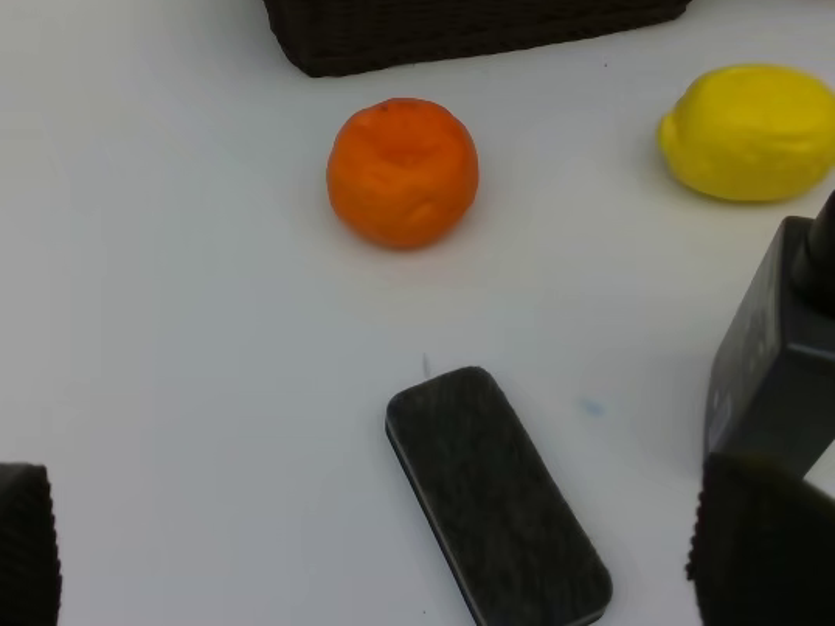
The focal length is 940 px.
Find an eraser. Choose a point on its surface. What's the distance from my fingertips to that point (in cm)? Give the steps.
Where the fingertips would meet: pixel (372, 489), depth ≈ 12.4 cm
Eraser: pixel (494, 494), depth ≈ 39.9 cm
Forward = object depth − fingertip depth = 39.9 − 12.4 = 27.5 cm
Right of the fingertips ≈ 5.9 cm
Down from the fingertips ≈ 6.9 cm
Straight-line distance = √(forward² + right² + down²) = √(27.5² + 5.9² + 6.9²) = 29.0 cm
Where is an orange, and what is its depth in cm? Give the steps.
Location: (402, 174)
Edge pixels: (326, 174), (478, 174)
Apparent size = 478 − 326 = 152 px
Physical size ≈ 7.7 cm
Distance = focal length × physical size ÷ apparent size = 940 × 7.7 ÷ 152 = 47.6 cm
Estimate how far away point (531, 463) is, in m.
0.408
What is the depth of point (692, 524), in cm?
11.1
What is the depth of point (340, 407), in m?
0.442
